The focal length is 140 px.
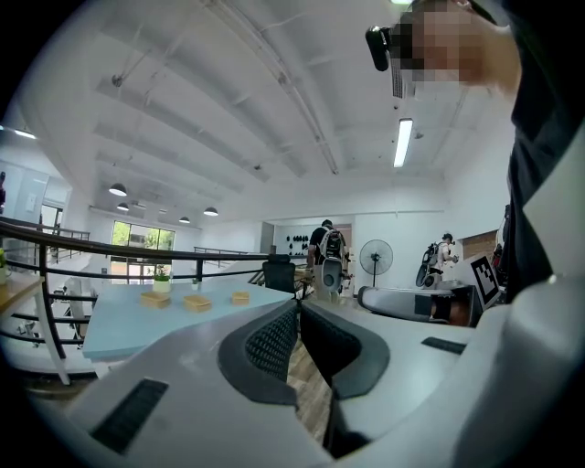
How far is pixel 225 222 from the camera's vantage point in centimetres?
570.8

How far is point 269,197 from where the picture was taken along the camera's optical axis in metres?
4.669

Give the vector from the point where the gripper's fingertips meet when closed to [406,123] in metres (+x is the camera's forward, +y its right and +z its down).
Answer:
(1.153, 1.487, -1.522)

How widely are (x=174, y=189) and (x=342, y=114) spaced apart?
6.207 m

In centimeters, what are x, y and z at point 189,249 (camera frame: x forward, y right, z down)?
(574.3, -514.5, 85.8)

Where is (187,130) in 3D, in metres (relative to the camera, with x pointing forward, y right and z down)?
(2.296, -2.519, -2.400)

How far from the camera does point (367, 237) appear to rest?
3145 millimetres

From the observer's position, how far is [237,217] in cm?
525.7

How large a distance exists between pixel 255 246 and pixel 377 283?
156.33 inches

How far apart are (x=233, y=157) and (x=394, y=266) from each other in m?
5.096

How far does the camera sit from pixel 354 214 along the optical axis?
3.357m

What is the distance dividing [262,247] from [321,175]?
3.360 metres

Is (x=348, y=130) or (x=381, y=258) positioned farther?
(x=381, y=258)

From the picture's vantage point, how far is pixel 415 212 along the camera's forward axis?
2.673 m

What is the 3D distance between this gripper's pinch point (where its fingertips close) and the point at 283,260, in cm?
208.6

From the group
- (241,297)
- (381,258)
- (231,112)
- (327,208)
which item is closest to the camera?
(241,297)

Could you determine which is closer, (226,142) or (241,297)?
(241,297)

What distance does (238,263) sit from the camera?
3245 millimetres

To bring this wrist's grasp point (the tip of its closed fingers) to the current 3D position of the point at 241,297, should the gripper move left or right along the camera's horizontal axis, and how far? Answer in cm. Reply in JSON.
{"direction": "left", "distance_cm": 33.1}

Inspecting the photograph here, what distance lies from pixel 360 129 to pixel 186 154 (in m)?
4.574

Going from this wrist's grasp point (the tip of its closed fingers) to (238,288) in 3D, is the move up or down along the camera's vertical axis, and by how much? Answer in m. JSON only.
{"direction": "down", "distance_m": 0.429}

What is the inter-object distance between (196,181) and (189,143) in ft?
6.117

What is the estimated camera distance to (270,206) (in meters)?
4.598

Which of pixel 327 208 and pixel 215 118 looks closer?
pixel 215 118

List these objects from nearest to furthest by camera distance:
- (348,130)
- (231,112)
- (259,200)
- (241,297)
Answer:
(241,297)
(231,112)
(348,130)
(259,200)

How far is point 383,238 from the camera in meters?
2.973

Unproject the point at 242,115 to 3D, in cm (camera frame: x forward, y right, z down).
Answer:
(210.4, -102.0, -226.5)
